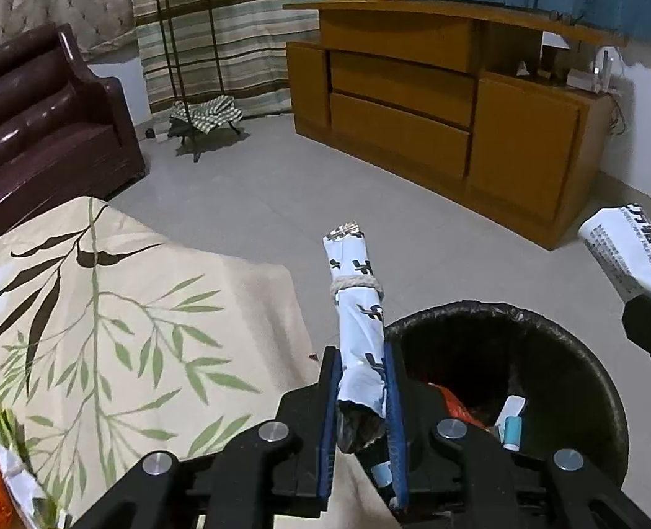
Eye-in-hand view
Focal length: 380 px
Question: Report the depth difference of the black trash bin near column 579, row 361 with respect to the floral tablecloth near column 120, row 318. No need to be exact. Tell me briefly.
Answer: It's 5 cm deeper.

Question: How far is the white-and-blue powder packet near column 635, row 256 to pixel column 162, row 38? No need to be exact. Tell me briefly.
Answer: roughly 230 cm

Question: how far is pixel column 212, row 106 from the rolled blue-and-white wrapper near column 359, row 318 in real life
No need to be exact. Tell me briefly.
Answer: I'd say 194 cm.

